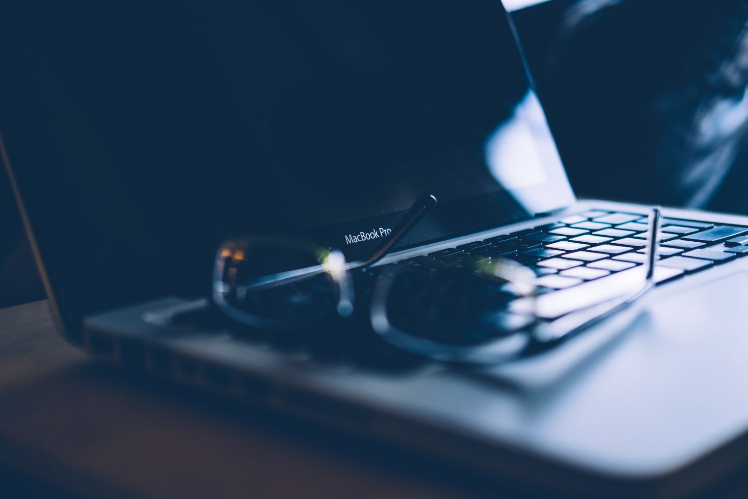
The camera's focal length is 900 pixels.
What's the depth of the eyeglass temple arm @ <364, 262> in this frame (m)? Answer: The depth of the eyeglass temple arm @ <364, 262> is 0.426 metres.
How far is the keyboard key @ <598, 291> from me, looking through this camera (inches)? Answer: The camera sees the keyboard key @ <598, 291> at a depth of 14.9 inches.
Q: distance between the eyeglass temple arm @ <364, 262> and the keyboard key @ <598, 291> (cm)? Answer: The distance separating the eyeglass temple arm @ <364, 262> and the keyboard key @ <598, 291> is roughly 11.0 centimetres.
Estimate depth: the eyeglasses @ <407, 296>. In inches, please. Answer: Seen from the camera, the eyeglasses @ <407, 296> lies at a depth of 14.7 inches.
